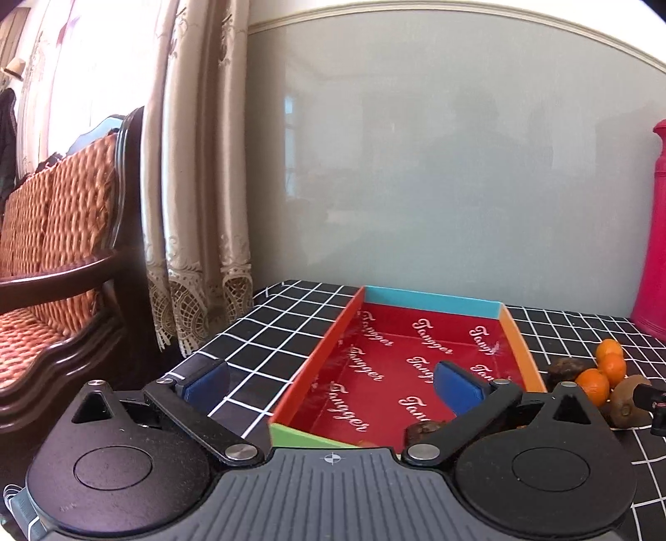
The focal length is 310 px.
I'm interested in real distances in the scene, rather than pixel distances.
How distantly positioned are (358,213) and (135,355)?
0.564m

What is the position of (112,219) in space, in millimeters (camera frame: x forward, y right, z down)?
(541, -479, -149)

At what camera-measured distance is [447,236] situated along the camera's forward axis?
50.7 cm

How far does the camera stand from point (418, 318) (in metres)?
0.354

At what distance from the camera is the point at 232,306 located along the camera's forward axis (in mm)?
585

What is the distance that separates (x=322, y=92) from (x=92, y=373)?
712mm

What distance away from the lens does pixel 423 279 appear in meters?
0.543

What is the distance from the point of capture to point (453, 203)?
488 mm

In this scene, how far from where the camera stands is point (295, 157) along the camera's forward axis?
0.553 m

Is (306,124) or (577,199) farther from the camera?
(306,124)

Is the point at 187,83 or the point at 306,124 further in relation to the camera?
the point at 306,124

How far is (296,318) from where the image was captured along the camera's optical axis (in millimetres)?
414

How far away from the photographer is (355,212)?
0.549 metres

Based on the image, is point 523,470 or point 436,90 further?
point 436,90

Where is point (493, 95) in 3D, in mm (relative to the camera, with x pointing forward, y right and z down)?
(402, 273, -326)

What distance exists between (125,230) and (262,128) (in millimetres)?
359

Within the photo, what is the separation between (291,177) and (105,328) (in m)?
0.511

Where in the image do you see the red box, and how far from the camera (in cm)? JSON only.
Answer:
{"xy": [514, 333], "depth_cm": 26.0}
